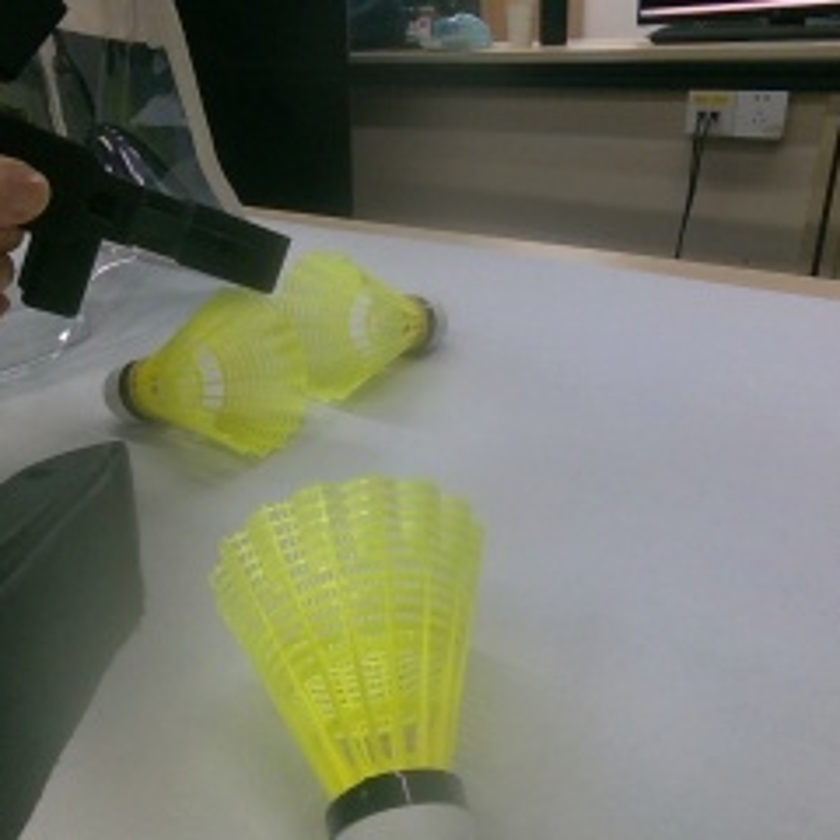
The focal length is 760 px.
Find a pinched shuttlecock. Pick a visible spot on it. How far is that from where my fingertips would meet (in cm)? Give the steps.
Where the fingertips would meet: pixel (486, 463), depth ≈ 11.2 cm
Pinched shuttlecock: pixel (362, 323), depth ≈ 34.9 cm
Forward = object depth − fingertip depth = 34.9 − 11.2 = 23.7 cm
Right of the fingertips ≈ -3.8 cm
Down from the fingertips ≈ -5.0 cm
Total distance = √(forward² + right² + down²) = √(23.7² + (-3.8)² + (-5.0)²) = 24.5 cm
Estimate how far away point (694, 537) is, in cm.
23.8
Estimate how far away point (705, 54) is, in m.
1.43
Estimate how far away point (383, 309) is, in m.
0.35
